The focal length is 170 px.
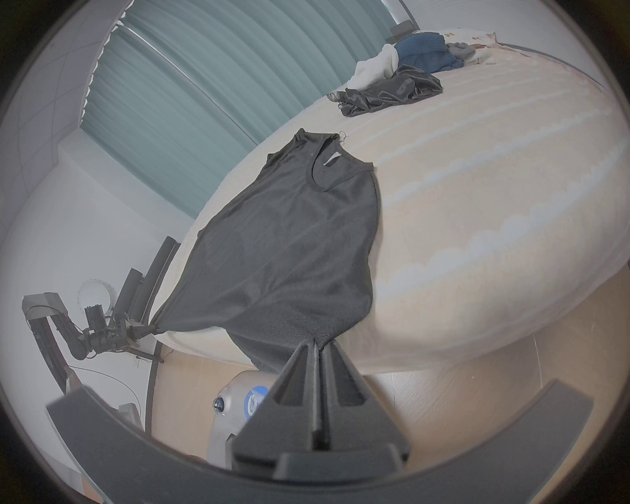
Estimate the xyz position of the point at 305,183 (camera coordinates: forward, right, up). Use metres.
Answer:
(0.255, -0.014, 0.107)

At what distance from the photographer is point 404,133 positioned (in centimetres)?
18.7

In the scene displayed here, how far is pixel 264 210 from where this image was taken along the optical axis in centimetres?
29.0

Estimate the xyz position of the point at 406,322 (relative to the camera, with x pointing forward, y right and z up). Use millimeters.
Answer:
(101, 62, -47)

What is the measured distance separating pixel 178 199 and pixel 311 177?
2.737 m

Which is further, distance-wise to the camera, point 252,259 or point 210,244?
point 210,244

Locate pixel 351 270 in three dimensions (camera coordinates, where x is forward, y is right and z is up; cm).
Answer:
(12.2, 2.7, -1.3)

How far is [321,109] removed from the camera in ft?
1.974

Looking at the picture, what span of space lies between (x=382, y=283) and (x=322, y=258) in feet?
0.181

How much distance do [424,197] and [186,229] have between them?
2.909 m

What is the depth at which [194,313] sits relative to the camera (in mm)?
265

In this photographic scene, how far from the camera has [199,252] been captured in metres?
0.452

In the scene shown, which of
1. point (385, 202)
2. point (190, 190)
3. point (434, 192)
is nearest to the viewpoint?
point (434, 192)

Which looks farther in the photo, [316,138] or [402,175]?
[316,138]

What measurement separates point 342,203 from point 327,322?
0.389ft

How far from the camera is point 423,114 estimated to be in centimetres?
18.4

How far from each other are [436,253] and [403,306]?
42 mm

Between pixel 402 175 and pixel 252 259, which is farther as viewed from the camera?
pixel 252 259

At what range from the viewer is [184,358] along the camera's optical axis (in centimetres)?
110.8

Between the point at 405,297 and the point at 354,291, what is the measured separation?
3.5cm

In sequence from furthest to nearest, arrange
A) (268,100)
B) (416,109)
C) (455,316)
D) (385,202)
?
(268,100) → (416,109) → (385,202) → (455,316)

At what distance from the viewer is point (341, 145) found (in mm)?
271

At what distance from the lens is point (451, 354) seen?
10.4 centimetres
